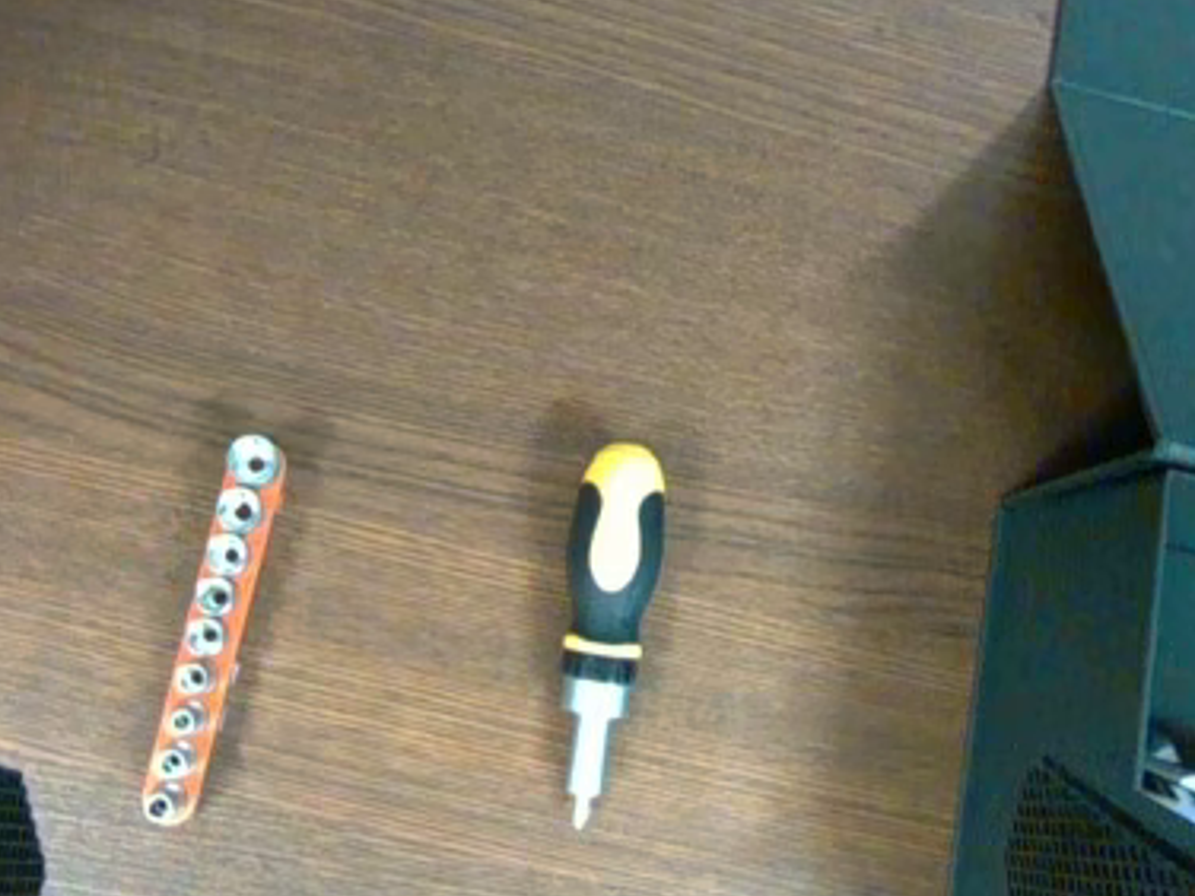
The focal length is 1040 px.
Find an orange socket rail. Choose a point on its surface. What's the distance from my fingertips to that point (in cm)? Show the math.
Where the fingertips would meet: pixel (520, 818), depth ≈ 9.5 cm
Orange socket rail: pixel (255, 471), depth ≈ 32.5 cm
Ahead = object depth - fingertip depth = 32.5 - 9.5 = 23.0 cm
Right of the fingertips ≈ -8.5 cm
Down from the fingertips ≈ -2.8 cm
Total distance = sqrt(ahead^2 + right^2 + down^2) = sqrt(23.0^2 + (-8.5)^2 + (-2.8)^2) = 24.7 cm
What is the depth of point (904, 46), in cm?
39.5
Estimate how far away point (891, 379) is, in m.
0.368
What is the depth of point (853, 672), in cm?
34.6
